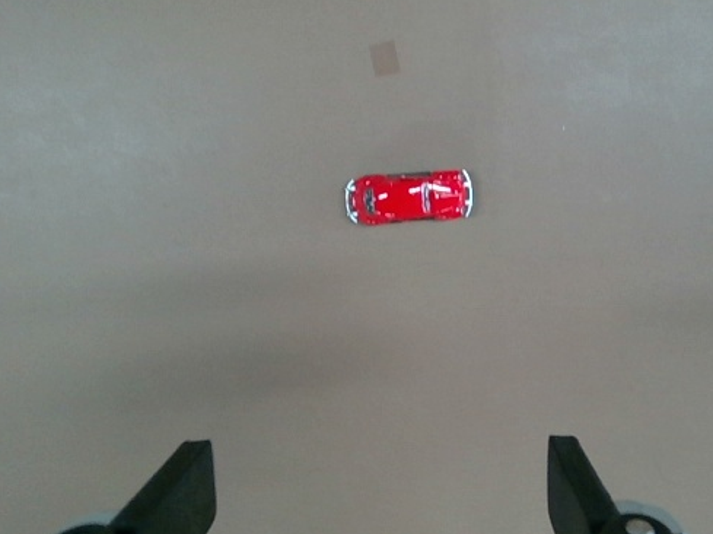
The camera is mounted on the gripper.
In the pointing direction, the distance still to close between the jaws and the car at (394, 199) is 35.4 cm.
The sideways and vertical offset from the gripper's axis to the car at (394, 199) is 1.3 cm to the left and 6.4 cm up.
